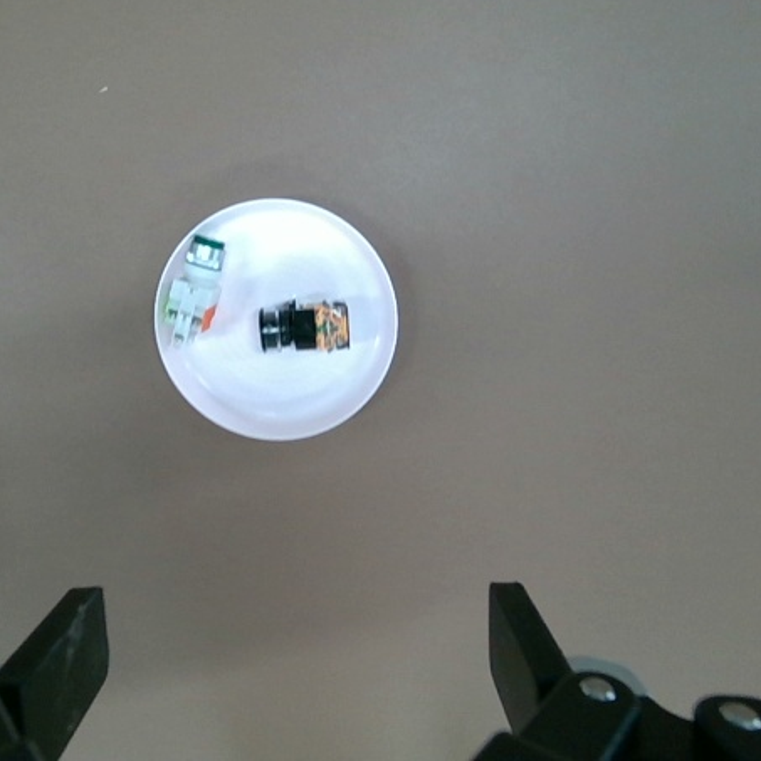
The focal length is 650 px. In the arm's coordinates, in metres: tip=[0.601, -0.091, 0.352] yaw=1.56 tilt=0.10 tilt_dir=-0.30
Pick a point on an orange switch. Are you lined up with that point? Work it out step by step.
Orange switch: at (303, 326)
Where the gripper would land: (332, 348)
Gap right in the picture ≈ -0.021 m
Gap up in the picture ≈ 0.017 m
Picture right, in the arm's axes = (cos(yaw), sin(yaw)) = (cos(1.56), sin(1.56)) = (0.011, 1.000)
Picture up, in the arm's axes = (-sin(yaw), cos(yaw)) = (-1.000, 0.011)
Move = gap right × picture right + gap up × picture up = -0.021 × (0.011, 1.000) + 0.017 × (-1.000, 0.011) = (-0.017, -0.021) m
Target = tip + move = (0.601, -0.091) + (-0.017, -0.021) = (0.584, -0.112) m
Length of the move = √((-0.017)² + (-0.021)²) = 0.027 m
Lined up (within 0.02 m)? 0.027 ≥ 0.02, so no
